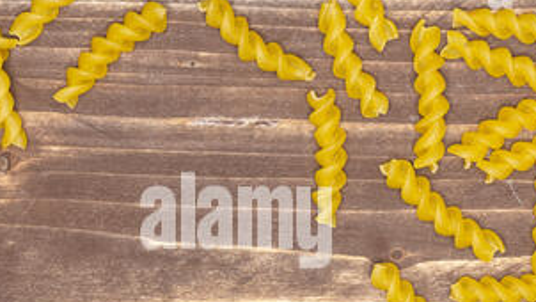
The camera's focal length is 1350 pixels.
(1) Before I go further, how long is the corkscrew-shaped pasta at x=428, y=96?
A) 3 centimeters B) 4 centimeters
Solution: B
